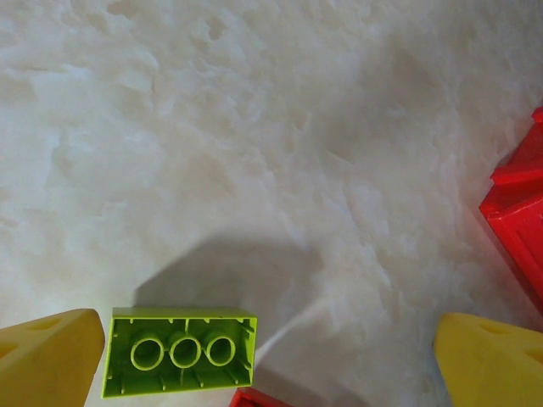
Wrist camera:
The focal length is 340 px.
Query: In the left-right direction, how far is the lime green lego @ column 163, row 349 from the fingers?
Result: 0.044m left.
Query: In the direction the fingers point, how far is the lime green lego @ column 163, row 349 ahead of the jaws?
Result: 0.030m.
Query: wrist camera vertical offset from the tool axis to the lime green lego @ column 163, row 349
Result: 0.044m down.
